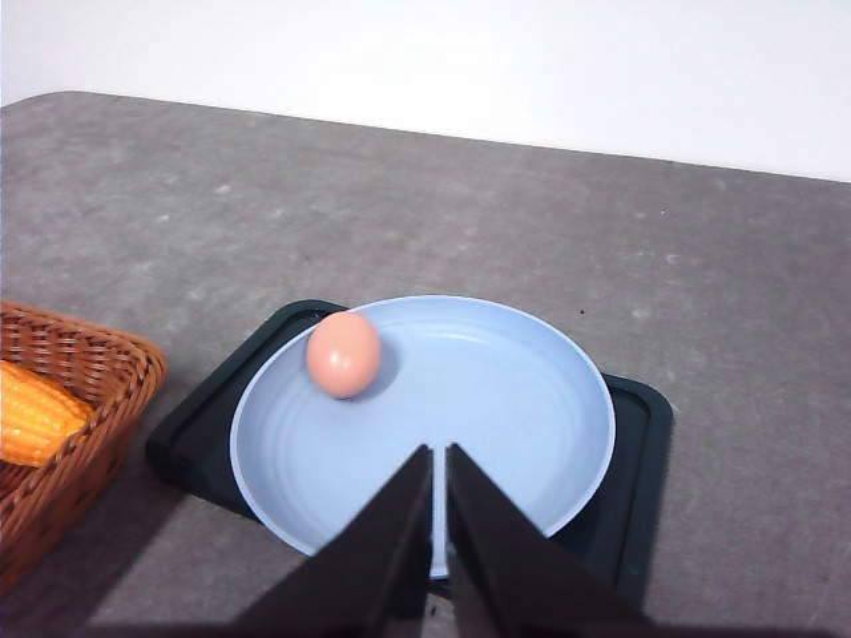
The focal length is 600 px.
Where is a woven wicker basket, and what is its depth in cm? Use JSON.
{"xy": [73, 398], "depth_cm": 31.2}
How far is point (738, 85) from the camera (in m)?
0.575
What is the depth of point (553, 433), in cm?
32.6
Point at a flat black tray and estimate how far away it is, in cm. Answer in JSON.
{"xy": [637, 464], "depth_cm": 31.9}
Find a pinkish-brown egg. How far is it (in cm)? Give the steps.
Pixel: (345, 355)
Opposite edges: (343, 311), (343, 398)
Size in the image = 398 − 311 = 87 px
Actual size ≈ 5.1 cm
Depth = focal length × actual size / size in the image = 600 × 5.1 / 87 = 35.2 cm
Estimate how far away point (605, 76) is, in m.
0.609
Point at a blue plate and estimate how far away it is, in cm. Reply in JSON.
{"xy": [505, 398], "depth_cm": 35.0}
